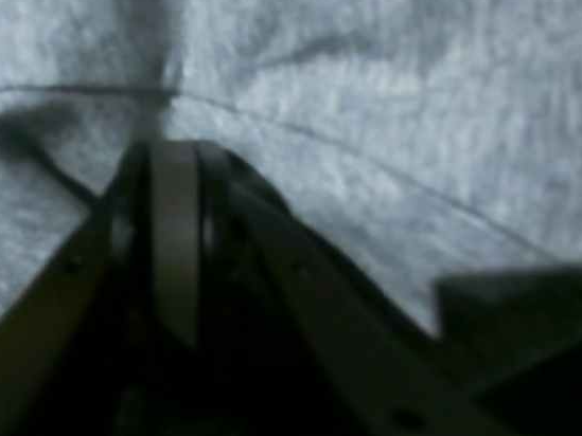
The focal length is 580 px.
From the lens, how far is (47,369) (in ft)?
0.200

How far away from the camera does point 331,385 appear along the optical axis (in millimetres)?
66

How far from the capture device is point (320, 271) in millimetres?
85

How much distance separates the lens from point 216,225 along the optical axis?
95 mm
